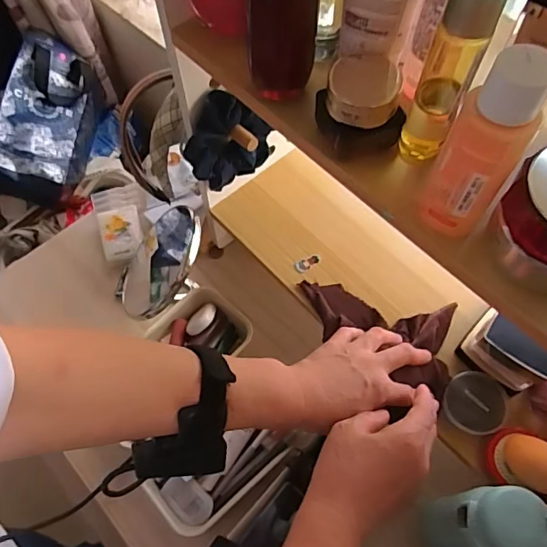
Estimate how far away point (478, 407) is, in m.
0.45
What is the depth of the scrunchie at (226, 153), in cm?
47.1
